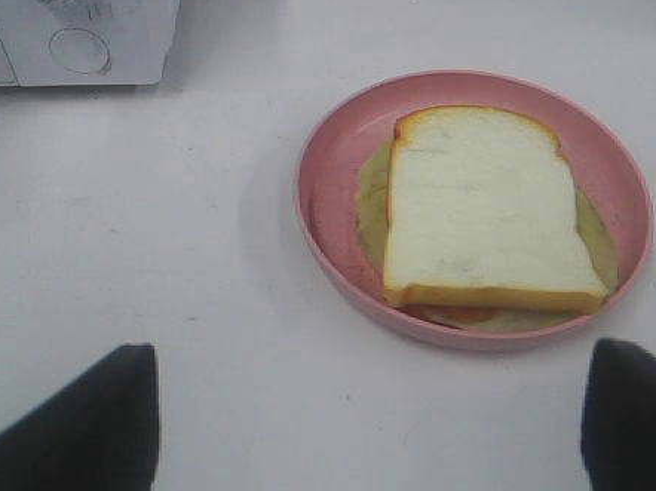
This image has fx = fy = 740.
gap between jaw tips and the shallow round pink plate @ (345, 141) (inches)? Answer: It measures 14.5 inches.
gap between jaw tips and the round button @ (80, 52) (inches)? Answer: It measures 16.8 inches.
